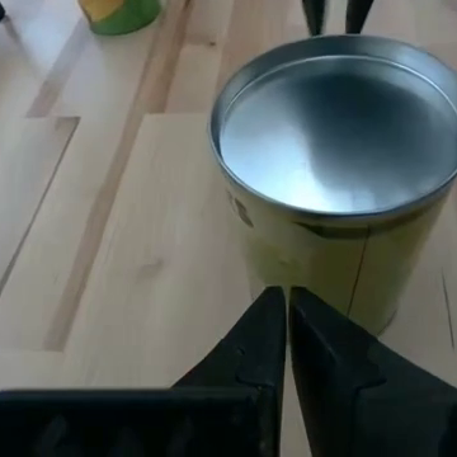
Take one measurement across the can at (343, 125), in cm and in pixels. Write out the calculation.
Real size ≈ 7.9 cm
Edge pixels: (268, 283), (386, 38)
Size in pixels = √((386 - 268)² + (283 - 38)²) = 272 px
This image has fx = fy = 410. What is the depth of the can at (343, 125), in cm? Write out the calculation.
Distance from the camera = focal length × real size / size in pixels = 410 × 7.9 / 272 = 11.9 cm
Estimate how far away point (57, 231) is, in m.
0.219
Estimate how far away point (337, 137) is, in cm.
10.6
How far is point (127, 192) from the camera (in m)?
0.229
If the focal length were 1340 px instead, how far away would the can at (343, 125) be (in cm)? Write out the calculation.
Distance from the camera = focal length × real size / size in pixels = 1340 × 7.9 / 272 = 38.9 cm
